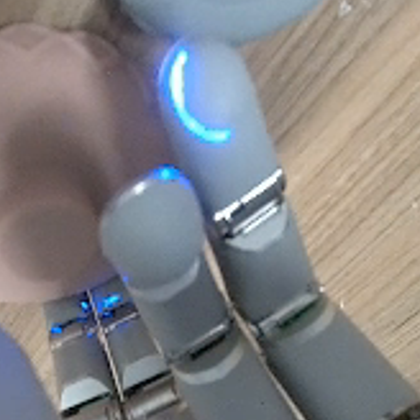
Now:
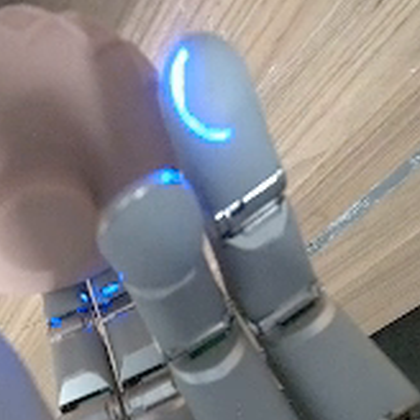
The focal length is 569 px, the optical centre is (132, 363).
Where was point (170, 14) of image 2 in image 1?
hidden
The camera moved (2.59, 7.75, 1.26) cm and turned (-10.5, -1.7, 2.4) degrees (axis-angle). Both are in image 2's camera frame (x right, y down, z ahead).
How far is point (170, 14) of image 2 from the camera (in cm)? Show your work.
In image 1: hidden, so can't triangulate
Depth ≈ 23.4 cm
